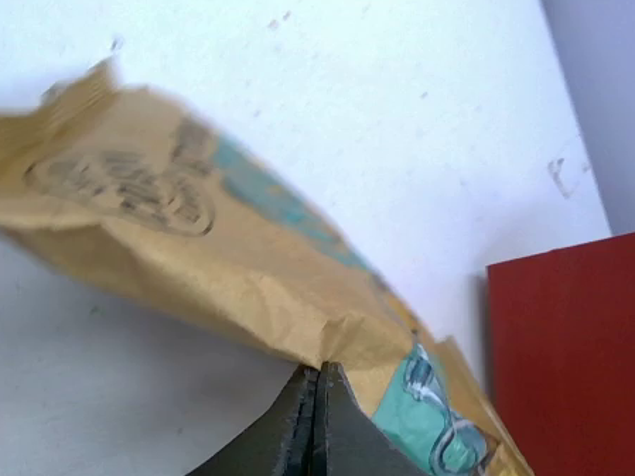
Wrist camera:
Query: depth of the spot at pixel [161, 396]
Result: roughly 265 mm
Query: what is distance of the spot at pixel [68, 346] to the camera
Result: roughly 248 mm
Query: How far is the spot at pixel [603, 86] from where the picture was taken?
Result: roughly 679 mm
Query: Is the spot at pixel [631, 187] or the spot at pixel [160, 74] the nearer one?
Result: the spot at pixel [160, 74]
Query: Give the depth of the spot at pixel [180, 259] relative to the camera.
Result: roughly 137 mm
